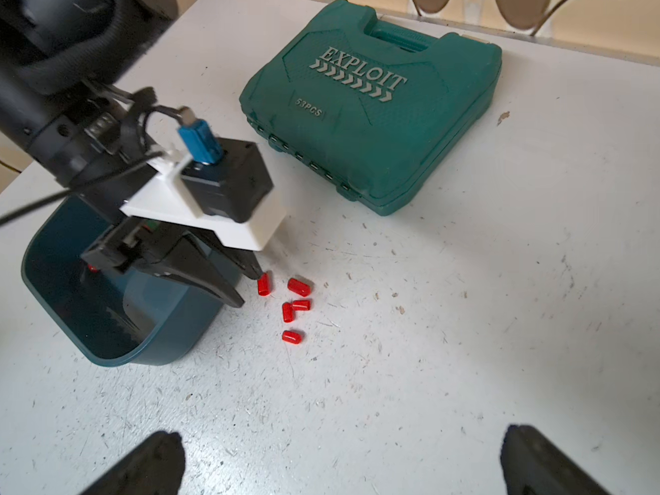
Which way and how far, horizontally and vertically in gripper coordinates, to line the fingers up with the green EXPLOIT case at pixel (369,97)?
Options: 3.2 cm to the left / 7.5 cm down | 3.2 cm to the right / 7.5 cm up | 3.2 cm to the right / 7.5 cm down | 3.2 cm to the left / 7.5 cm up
3.2 cm to the right / 7.5 cm up
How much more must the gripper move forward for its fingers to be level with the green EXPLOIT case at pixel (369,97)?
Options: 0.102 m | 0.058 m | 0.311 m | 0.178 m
0.311 m
